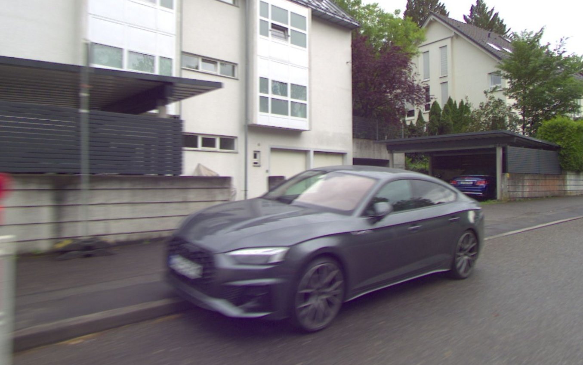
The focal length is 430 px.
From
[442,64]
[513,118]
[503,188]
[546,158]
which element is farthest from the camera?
[442,64]

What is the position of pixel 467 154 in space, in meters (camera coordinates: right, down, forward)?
(9.88, -1.46, 22.79)

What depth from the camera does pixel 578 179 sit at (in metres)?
19.9

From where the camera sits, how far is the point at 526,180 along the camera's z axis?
661 inches

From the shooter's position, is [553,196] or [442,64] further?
[442,64]

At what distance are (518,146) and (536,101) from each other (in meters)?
7.75

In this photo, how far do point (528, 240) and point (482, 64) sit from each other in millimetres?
26160

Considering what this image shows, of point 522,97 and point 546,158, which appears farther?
point 522,97

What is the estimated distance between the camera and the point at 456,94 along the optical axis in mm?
32648

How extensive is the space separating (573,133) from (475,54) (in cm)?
1420

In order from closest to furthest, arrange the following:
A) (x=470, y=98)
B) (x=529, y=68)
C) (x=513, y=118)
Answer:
(x=529, y=68) < (x=513, y=118) < (x=470, y=98)

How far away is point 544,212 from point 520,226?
3.40 metres

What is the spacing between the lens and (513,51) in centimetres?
2375

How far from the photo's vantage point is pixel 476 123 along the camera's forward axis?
27.7 meters

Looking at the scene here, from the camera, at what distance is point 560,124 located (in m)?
19.5

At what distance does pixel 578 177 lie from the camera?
782 inches

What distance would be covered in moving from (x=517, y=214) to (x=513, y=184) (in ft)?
15.2

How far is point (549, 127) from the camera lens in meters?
19.8

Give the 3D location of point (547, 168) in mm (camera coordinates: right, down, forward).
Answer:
(11139, -586, 18172)

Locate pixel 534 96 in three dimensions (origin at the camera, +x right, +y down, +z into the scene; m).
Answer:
(13.34, -4.40, 22.64)

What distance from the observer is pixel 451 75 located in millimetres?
32735

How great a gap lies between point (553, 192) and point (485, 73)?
15176mm

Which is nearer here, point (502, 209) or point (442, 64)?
point (502, 209)
